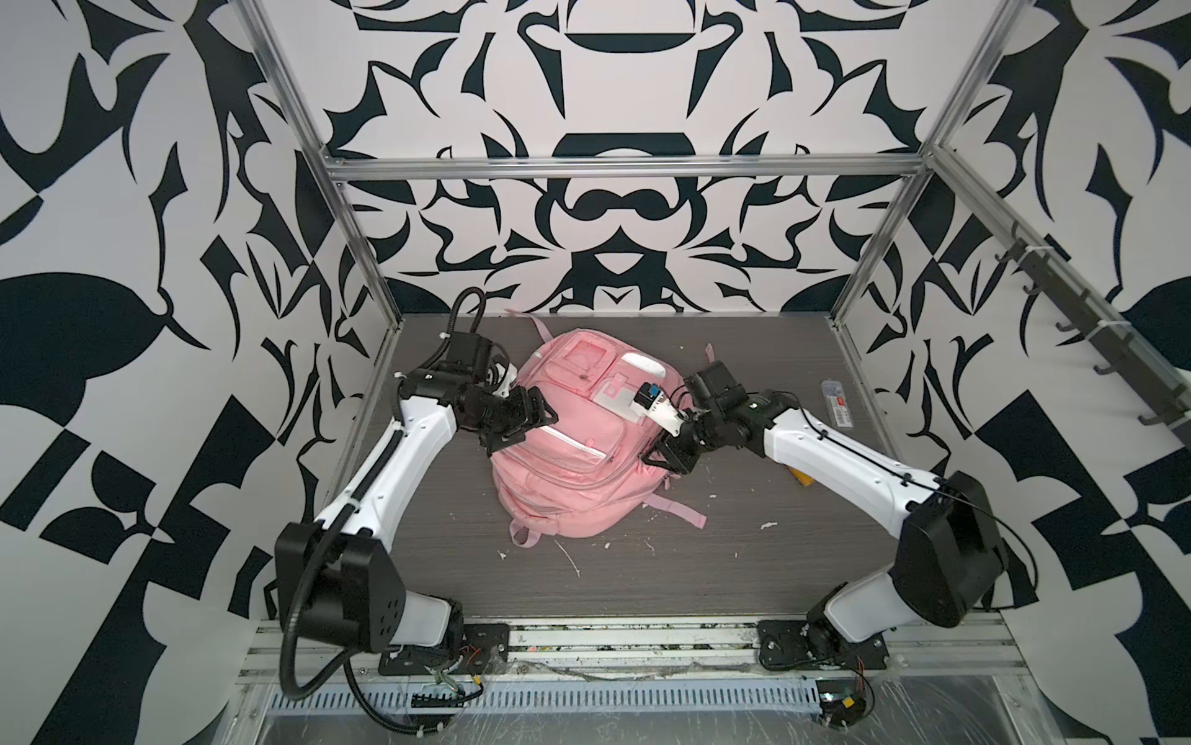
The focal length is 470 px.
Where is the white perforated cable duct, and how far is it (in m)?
(610, 695), 0.720 m
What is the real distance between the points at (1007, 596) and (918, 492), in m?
0.536
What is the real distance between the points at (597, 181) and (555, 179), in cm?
9.0
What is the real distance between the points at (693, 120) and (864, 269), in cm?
57.6
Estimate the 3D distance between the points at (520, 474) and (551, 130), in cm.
66.1
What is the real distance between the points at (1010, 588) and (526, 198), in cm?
113.7
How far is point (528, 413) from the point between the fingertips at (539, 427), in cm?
10.1
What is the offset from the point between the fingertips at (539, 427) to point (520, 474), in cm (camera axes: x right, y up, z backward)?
-3.9, -9.2, -4.2
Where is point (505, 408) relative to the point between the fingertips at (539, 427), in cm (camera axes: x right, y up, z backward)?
-3.9, 4.3, 9.8
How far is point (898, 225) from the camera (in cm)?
104.6
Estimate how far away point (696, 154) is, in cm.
96.0
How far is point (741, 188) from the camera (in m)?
1.024
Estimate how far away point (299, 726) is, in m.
0.691
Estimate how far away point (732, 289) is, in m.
1.232
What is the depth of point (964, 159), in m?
0.878
